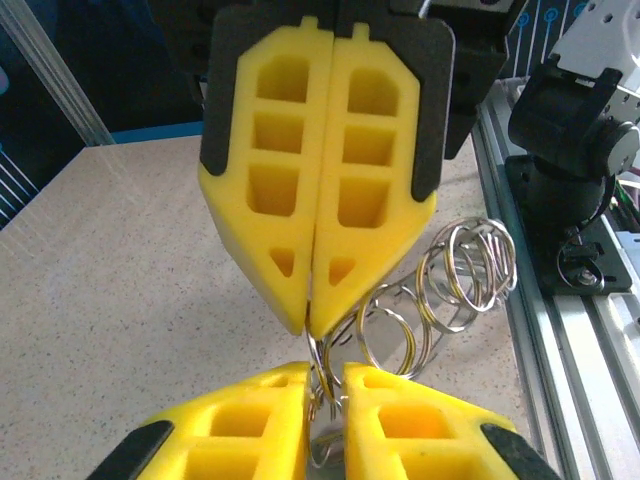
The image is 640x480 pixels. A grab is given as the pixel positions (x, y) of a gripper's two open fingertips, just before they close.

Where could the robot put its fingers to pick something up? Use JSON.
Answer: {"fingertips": [[390, 370], [469, 308]]}

